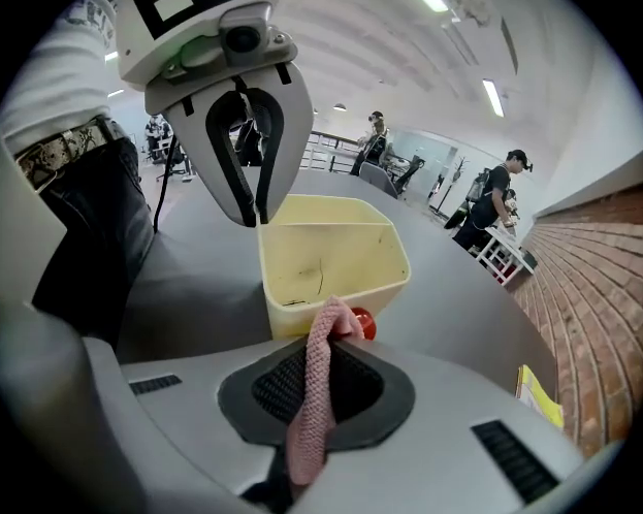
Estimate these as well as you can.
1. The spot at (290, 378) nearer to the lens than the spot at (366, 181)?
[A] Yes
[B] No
[A] Yes
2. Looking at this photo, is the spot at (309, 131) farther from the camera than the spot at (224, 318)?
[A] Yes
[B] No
[B] No
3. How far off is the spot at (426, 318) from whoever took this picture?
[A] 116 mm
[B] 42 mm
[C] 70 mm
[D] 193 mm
[D] 193 mm
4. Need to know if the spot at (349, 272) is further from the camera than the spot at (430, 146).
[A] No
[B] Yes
[A] No
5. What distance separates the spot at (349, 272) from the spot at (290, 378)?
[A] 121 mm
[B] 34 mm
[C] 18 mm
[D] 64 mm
[A] 121 mm
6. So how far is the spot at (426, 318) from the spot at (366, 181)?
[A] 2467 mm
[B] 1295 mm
[B] 1295 mm
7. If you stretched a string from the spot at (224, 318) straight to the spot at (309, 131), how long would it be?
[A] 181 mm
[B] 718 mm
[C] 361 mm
[A] 181 mm
